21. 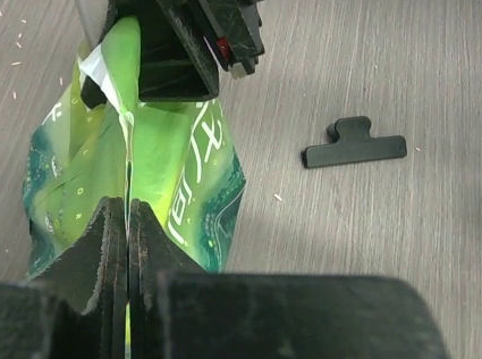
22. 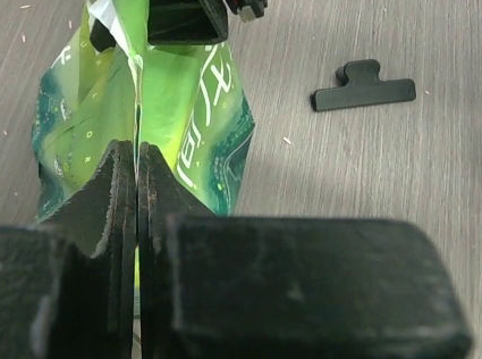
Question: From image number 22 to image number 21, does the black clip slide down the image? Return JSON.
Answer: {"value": "yes"}

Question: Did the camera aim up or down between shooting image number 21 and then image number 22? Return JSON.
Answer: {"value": "down"}

